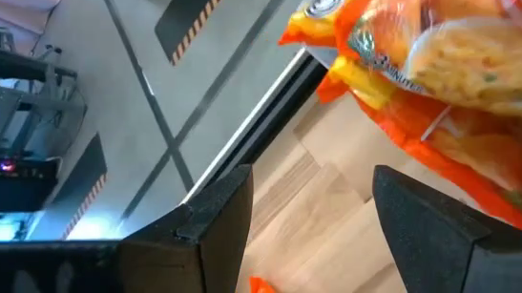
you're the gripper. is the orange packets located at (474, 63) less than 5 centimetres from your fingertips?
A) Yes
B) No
B)
